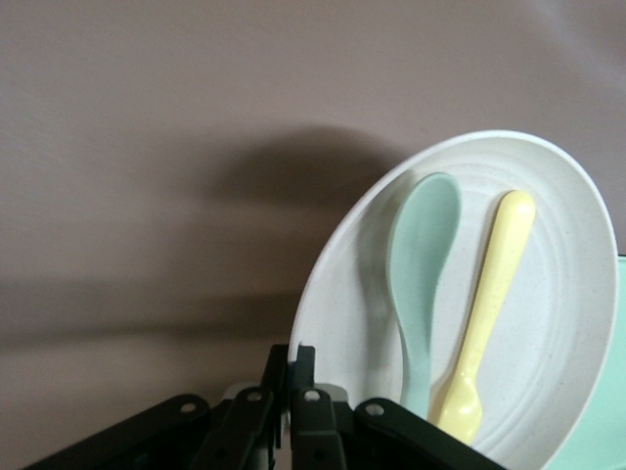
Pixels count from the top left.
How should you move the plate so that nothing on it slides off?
Grip the rim firmly, keep it level and move slowly.
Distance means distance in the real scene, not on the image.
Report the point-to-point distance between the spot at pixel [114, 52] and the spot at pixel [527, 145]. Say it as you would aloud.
one hundred ninety-three millimetres
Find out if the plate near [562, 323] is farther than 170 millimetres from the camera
yes
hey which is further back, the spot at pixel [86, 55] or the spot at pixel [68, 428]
the spot at pixel [68, 428]
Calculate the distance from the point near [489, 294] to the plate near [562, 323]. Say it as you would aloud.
sixty-two millimetres
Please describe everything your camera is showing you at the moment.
A round white plate is next to my black gripper, with a pale green spoon and a yellow utensil lying on it. Part of a mint green object shows at the right edge, and the surface behind is a plain brownish grey with soft shadows across it.
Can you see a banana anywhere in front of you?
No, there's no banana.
